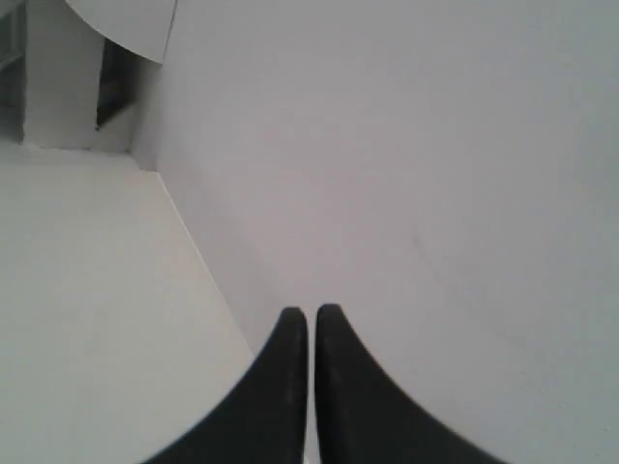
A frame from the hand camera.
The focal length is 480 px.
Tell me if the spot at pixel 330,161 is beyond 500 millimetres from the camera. Yep.
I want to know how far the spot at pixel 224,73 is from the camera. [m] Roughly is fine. 1.47 metres.
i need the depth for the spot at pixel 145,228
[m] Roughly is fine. Its depth is about 1.71 metres.
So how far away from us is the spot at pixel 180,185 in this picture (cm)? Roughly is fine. Its depth is about 178 centimetres.
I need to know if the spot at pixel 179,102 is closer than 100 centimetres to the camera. Nope.
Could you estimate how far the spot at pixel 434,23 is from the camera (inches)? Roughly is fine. Estimated at 33 inches.
